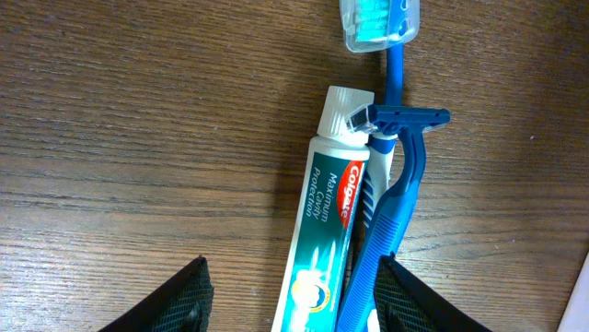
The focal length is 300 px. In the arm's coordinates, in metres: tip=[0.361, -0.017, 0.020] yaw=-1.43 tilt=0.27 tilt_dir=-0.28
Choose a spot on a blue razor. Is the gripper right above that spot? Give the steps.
Blue razor: pixel (401, 121)
Where the gripper would land: (286, 244)
Error right in the image ~ 0.034 m
Error up in the image ~ 0.048 m
Image right, in the arm's axes = (cos(yaw), sin(yaw)) = (cos(-1.43), sin(-1.43)) = (0.140, -0.990)
Image up, in the arm's axes = (-sin(yaw), cos(yaw)) = (0.990, 0.140)
Move = error right * image right + error up * image up = 0.034 * (0.140, -0.990) + 0.048 * (0.990, 0.140) = (0.052, -0.027) m
Goal = tip + move = (0.361, -0.017) + (0.052, -0.027) = (0.413, -0.044) m
Length of the move = sqrt(0.052**2 + (-0.027)**2) = 0.059 m
Lined up (within 0.02 m)? 0.059 >= 0.02, so no
